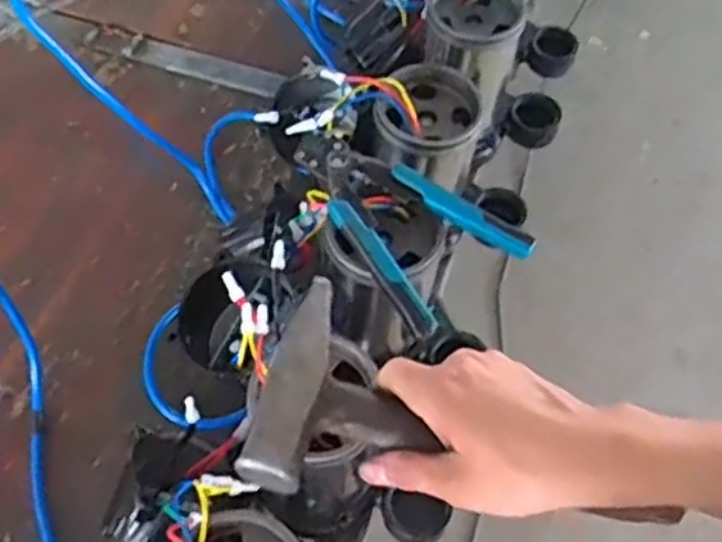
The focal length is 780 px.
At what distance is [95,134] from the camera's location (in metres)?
0.873

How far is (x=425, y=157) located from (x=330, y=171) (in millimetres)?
93

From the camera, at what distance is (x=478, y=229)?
57.7 cm

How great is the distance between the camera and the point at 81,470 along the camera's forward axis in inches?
26.80

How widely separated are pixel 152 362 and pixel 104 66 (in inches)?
16.16

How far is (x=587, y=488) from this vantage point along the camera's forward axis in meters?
0.393

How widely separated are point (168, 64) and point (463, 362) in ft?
2.095

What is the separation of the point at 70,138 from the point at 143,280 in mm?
224

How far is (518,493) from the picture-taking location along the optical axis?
1.319ft

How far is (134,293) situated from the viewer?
75.7cm

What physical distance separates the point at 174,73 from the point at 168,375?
39.2cm

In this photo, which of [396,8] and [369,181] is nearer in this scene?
[369,181]

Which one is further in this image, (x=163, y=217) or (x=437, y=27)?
(x=163, y=217)

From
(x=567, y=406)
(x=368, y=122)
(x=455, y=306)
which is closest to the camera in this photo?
(x=567, y=406)

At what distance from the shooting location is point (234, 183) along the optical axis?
0.833 meters

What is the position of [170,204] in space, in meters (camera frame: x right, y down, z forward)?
(-0.205, -0.071, 0.829)

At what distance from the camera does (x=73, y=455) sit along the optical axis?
2.244 ft

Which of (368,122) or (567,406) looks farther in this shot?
(368,122)

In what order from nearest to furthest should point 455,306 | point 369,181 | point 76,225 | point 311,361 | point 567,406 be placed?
1. point 567,406
2. point 311,361
3. point 369,181
4. point 76,225
5. point 455,306

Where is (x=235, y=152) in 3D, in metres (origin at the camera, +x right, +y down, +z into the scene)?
(-0.139, -0.132, 0.853)

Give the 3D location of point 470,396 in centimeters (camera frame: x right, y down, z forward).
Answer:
(5.7, 6.5, 41.2)

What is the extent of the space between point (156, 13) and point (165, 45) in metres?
0.101

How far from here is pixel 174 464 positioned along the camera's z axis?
630 mm
